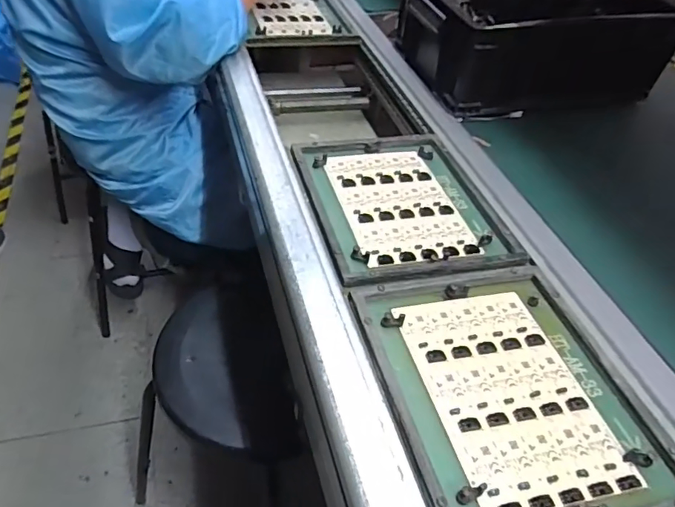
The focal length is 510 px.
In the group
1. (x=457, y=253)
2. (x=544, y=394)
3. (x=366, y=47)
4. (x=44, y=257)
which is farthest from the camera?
(x=44, y=257)

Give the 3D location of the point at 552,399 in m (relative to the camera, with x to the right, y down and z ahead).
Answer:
(0.173, 0.119, 0.424)

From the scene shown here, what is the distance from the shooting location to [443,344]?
45.3 centimetres

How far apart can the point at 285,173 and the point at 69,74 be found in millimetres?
526

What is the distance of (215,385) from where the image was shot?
69.9cm

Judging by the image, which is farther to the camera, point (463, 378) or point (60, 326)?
point (60, 326)

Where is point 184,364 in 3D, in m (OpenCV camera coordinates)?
(-0.224, 0.162, 0.714)

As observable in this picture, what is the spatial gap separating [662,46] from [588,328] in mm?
480

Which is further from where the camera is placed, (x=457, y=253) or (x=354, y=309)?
(x=457, y=253)

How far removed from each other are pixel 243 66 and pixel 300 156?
0.809 ft

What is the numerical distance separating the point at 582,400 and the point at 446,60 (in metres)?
0.488

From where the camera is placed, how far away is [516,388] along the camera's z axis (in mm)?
429

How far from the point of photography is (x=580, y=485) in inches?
14.71

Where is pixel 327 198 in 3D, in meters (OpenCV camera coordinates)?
(-0.013, -0.061, 0.580)

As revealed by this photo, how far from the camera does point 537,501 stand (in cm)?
36.2

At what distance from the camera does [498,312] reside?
49.1 centimetres

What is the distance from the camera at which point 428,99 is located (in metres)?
0.760

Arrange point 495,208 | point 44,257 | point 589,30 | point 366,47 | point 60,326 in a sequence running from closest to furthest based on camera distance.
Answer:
point 495,208 < point 589,30 < point 366,47 < point 60,326 < point 44,257

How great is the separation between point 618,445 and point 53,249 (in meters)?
1.457

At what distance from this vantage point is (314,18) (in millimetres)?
937

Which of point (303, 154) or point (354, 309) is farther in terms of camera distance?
point (303, 154)

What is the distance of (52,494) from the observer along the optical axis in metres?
0.981

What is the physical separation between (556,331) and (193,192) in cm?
68.5
